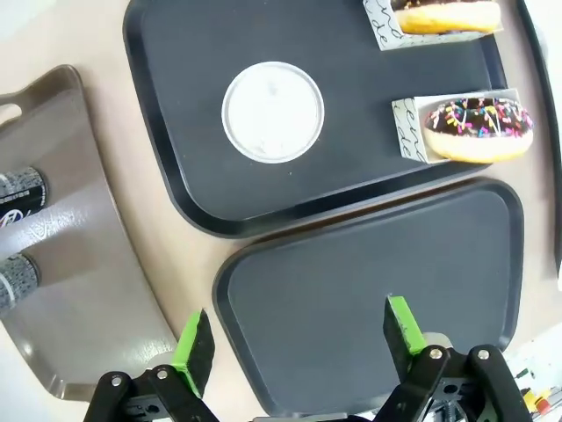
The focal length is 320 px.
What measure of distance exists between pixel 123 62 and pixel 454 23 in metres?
0.277

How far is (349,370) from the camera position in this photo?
35.1cm

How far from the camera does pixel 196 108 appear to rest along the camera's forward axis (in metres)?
0.256

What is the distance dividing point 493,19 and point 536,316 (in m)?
0.402

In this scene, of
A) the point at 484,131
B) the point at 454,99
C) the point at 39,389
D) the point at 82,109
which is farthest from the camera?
the point at 39,389

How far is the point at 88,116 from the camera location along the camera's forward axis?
249 millimetres

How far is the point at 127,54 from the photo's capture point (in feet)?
0.758

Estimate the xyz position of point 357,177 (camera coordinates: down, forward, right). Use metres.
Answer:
(-0.046, 0.279, 0.064)

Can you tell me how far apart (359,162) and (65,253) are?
0.325 m

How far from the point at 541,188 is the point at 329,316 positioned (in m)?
0.294

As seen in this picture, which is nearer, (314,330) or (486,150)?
(486,150)

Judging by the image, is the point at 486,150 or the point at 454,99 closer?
the point at 486,150

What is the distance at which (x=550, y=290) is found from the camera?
0.336 m

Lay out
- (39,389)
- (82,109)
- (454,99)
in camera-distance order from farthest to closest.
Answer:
(39,389) → (82,109) → (454,99)

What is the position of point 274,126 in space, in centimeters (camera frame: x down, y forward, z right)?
(-8.7, 26.4, -1.1)

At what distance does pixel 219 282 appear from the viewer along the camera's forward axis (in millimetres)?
301

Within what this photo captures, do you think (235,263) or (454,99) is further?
(235,263)

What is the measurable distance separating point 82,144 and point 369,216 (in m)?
0.289

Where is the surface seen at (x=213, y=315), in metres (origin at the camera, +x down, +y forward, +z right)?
(0.093, 0.322, -0.078)

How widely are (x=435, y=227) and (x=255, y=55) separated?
0.236 meters

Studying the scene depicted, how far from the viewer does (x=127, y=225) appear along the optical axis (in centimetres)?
28.9

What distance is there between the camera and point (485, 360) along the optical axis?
8.3 cm

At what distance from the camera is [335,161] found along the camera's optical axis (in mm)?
275
